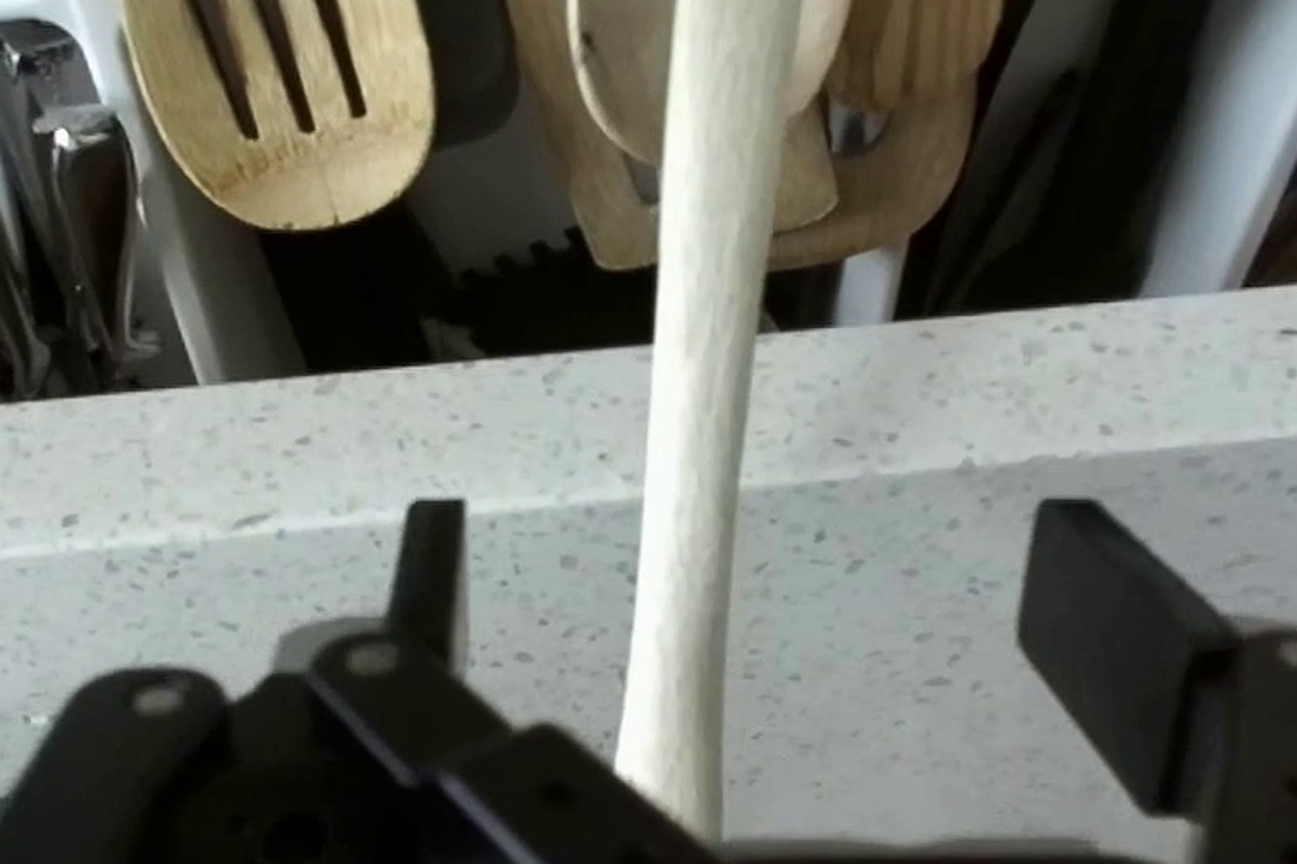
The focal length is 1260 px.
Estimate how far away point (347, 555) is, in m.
0.229
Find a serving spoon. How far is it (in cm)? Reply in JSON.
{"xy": [705, 316], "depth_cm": 19.0}
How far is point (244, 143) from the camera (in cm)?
26.2
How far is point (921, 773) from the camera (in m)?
0.309
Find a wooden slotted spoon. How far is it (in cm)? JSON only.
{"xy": [275, 167], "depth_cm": 26.5}
